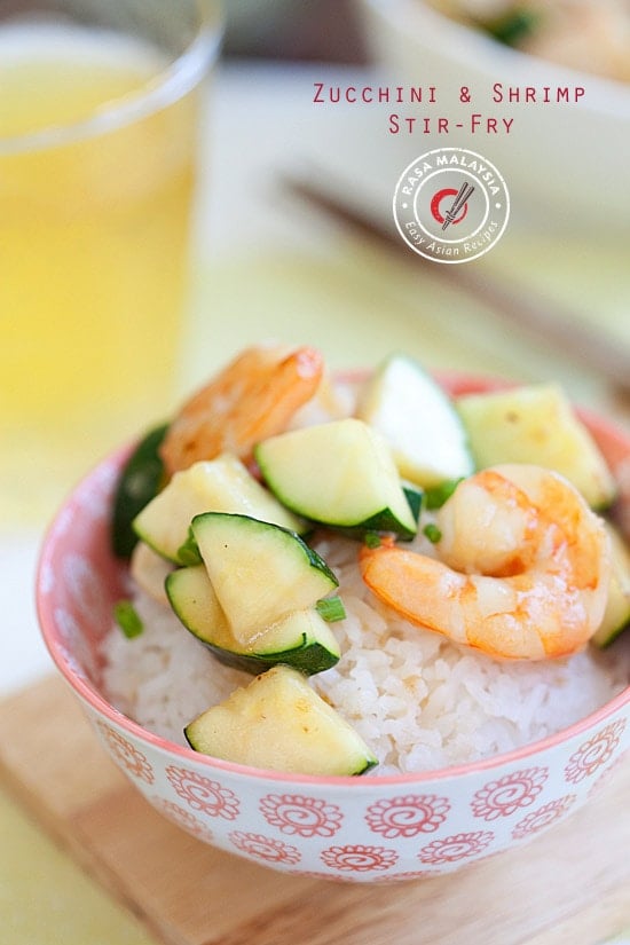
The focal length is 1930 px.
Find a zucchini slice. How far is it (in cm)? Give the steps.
Pixel: (281, 730)
Edges: (198, 716), (372, 753)
Size in pixels = √((372 − 198)² + (753 − 716)²) = 178 px
Real size ≈ 3.2 cm
Distance = focal length × real size ÷ size in pixels = 1930 × 3.2 ÷ 178 = 34.7 cm
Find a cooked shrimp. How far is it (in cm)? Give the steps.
Pixel: (503, 567)
Edges: (365, 581), (608, 556)
Size in pixels = √((608 − 365)² + (581 − 556)²) = 244 px
Real size ≈ 4.7 cm
Distance = focal length × real size ÷ size in pixels = 1930 × 4.7 ÷ 244 = 37.2 cm
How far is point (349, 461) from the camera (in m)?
0.370
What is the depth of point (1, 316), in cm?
49.6
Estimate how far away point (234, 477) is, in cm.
37.6
